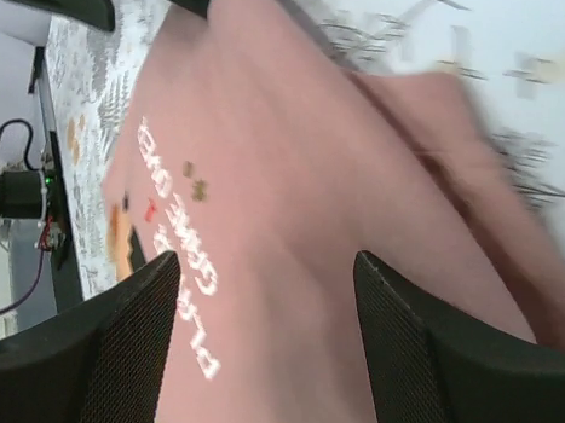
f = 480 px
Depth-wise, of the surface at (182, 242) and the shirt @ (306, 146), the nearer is the shirt @ (306, 146).
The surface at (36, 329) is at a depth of 8.6cm.
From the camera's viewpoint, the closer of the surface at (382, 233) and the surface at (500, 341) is the surface at (500, 341).
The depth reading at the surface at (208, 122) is 21.3cm.
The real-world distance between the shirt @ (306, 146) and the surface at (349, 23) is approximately 5.0cm.
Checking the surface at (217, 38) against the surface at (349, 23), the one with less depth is the surface at (349, 23).
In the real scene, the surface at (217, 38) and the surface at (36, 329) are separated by 16.5cm, point to point.
